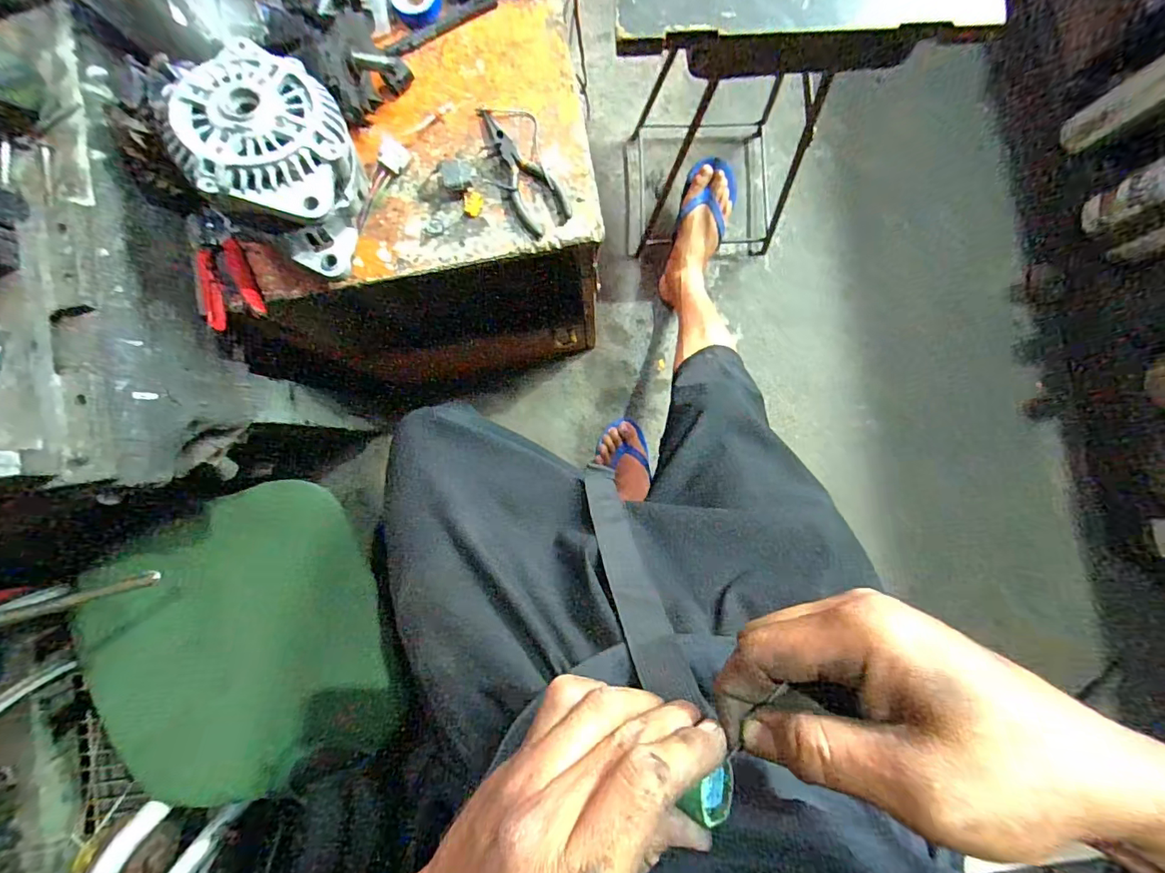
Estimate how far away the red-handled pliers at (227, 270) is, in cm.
52.1
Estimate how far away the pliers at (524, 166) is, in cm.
51.2
